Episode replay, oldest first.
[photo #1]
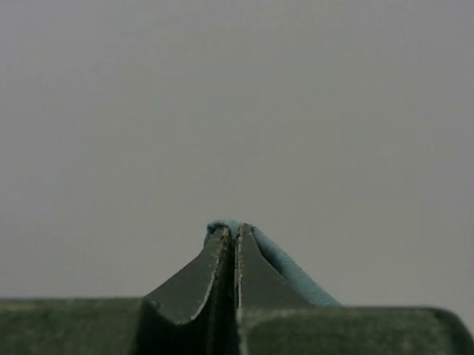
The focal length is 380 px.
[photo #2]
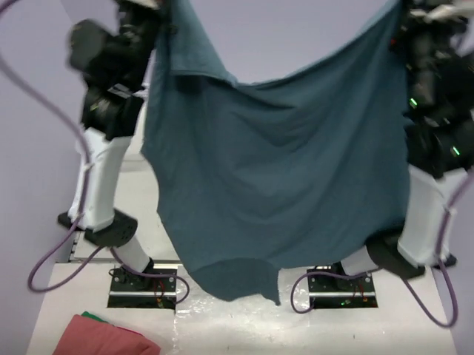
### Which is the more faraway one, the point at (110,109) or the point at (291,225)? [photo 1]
The point at (291,225)

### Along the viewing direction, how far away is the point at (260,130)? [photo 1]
Roughly 57 centimeters

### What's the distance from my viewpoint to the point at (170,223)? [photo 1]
Roughly 56 centimeters

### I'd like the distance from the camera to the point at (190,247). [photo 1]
Roughly 58 centimeters

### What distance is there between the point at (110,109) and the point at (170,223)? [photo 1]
Roughly 18 centimeters

